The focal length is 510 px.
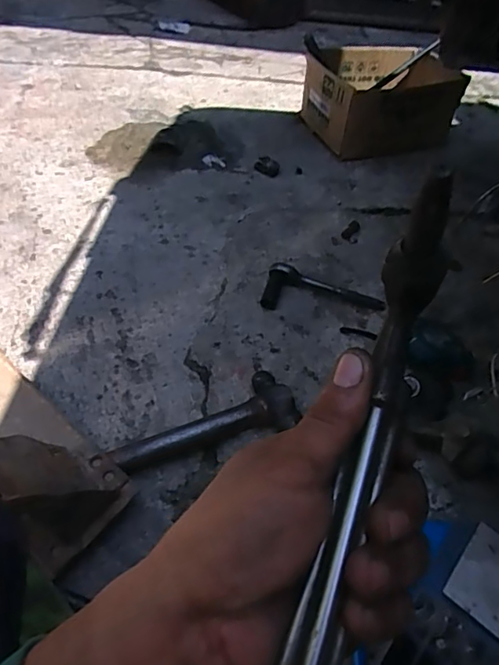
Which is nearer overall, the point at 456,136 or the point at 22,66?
the point at 456,136

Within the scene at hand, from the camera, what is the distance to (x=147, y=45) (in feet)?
6.061

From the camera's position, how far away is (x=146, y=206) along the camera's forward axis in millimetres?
1119

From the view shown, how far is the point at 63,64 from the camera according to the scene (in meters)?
1.668

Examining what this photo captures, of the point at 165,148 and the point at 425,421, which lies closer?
the point at 425,421

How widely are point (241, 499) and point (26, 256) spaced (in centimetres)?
94.0

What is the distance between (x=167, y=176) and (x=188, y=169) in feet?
0.189

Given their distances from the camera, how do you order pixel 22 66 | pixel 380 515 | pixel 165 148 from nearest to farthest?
pixel 380 515 < pixel 165 148 < pixel 22 66

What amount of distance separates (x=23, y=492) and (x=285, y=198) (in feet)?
2.856

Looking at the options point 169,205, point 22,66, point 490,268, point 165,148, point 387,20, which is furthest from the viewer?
point 387,20

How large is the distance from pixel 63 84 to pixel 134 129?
1.255 ft

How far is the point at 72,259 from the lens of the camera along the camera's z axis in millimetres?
981

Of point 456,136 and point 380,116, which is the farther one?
point 456,136

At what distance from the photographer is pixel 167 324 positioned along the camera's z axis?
875 millimetres

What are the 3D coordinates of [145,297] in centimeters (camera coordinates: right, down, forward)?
(-18.8, -6.3, 91.7)

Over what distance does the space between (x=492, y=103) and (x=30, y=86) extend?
151.8 cm

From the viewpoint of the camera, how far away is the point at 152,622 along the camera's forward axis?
177 mm

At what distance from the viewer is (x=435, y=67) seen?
4.899 ft

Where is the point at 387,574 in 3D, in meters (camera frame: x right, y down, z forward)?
(0.050, 0.087, 0.183)

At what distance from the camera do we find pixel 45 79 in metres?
1.581

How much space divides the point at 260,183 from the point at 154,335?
1.773ft

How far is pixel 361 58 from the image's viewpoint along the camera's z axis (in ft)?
4.731

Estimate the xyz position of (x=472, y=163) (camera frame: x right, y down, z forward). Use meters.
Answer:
(0.516, -0.391, 1.173)
